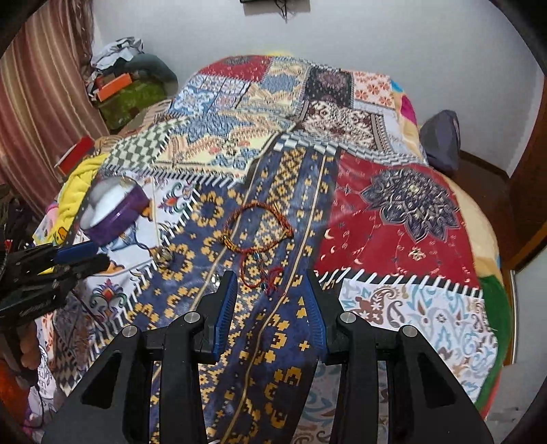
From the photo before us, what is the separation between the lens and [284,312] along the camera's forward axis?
14.6 centimetres

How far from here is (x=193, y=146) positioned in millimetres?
276

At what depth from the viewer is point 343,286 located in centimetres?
13.2

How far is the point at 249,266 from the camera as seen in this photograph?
19.2 centimetres

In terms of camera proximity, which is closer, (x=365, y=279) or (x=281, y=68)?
(x=365, y=279)

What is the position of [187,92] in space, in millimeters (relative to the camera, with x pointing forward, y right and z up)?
(524, -245, 413)

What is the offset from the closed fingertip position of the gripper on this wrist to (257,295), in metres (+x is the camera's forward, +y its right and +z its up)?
(0.046, -0.008, -0.023)

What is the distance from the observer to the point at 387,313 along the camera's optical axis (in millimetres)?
103

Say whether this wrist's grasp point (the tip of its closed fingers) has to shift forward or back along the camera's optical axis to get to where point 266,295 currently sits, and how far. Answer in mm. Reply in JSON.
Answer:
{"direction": "forward", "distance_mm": 44}

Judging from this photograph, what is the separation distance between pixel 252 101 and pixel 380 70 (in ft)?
3.534

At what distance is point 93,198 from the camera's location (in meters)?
0.232

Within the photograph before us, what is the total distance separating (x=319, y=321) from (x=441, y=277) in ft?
0.361

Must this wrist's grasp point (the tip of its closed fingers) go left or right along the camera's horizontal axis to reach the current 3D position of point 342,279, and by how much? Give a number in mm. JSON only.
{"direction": "right", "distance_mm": 52}

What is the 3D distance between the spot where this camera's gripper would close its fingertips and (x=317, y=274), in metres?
0.053

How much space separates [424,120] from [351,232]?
156.1 cm

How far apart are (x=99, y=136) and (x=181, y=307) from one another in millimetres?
1970

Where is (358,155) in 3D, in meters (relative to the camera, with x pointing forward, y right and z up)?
(0.277, 0.134, 0.103)

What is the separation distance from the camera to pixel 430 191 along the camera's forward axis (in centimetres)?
17.1

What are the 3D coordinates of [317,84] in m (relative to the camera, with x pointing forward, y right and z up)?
(0.505, 0.150, 0.413)

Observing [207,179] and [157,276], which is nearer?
[157,276]

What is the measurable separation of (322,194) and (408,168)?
12.3 cm

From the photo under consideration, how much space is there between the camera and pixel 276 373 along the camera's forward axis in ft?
0.360

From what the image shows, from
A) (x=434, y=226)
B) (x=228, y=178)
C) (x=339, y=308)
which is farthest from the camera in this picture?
(x=228, y=178)

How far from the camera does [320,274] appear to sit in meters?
0.161

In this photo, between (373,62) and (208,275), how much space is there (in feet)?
4.831

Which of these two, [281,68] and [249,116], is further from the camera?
[281,68]

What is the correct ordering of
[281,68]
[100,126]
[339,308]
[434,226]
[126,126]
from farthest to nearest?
[100,126]
[126,126]
[281,68]
[434,226]
[339,308]
